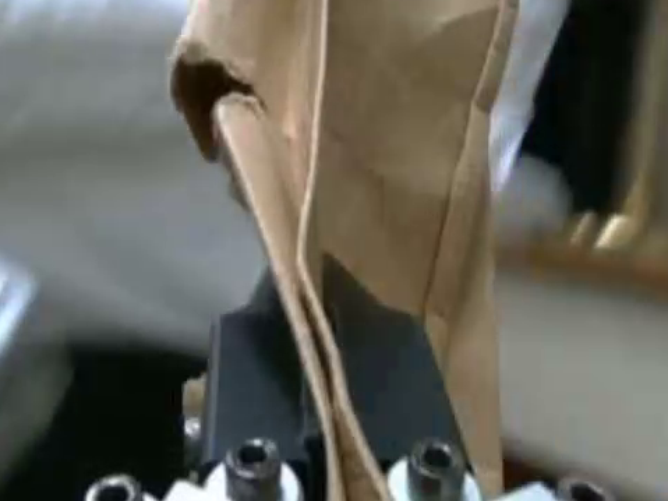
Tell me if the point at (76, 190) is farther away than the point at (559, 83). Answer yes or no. No.
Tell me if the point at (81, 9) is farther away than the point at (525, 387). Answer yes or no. No.
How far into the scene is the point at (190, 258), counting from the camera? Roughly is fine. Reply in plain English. Approximately 58 centimetres.
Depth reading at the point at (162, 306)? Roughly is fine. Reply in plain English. Maybe 57 centimetres.
